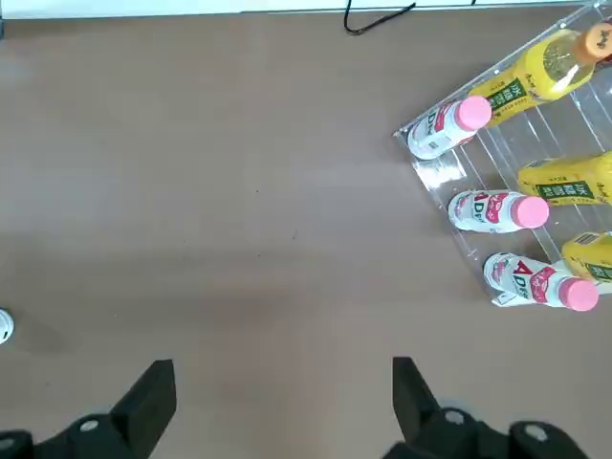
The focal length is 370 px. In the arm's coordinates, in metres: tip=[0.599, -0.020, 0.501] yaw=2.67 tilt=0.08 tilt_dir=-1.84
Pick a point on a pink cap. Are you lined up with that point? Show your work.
Pink cap: at (472, 114)
Going straight down, the gripper lands at: (308, 250)
Gap right in the image ≈ 0.201 m
Gap up in the image ≈ 0.180 m
Image right, in the arm's axes = (cos(yaw), sin(yaw)) = (cos(2.67), sin(2.67)) = (-0.891, 0.454)
Image up, in the arm's axes = (-sin(yaw), cos(yaw)) = (-0.454, -0.891)
Move = gap right * image right + gap up * image up = 0.201 * (-0.891, 0.454) + 0.180 * (-0.454, -0.891) = (-0.261, -0.069) m
Target = tip + move = (0.599, -0.020) + (-0.261, -0.069) = (0.338, -0.089) m
Length of the move = sqrt((-0.261)^2 + (-0.069)^2) = 0.270 m
Lined up (within 0.02 m)? 0.270 >= 0.02, so no
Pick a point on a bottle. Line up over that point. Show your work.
Bottle: at (449, 126)
Going straight down, the gripper lands at: (308, 250)
Gap right in the image ≈ 0.184 m
Gap up in the image ≈ 0.172 m
Image right, in the arm's axes = (cos(yaw), sin(yaw)) = (cos(2.67), sin(2.67)) = (-0.891, 0.454)
Image up, in the arm's axes = (-sin(yaw), cos(yaw)) = (-0.454, -0.891)
Move = gap right * image right + gap up * image up = 0.184 * (-0.891, 0.454) + 0.172 * (-0.454, -0.891) = (-0.242, -0.070) m
Target = tip + move = (0.599, -0.020) + (-0.242, -0.070) = (0.357, -0.090) m
Length of the move = sqrt((-0.242)^2 + (-0.070)^2) = 0.252 m
Lined up to begin with (within 0.02 m)? 0.252 >= 0.02, so no
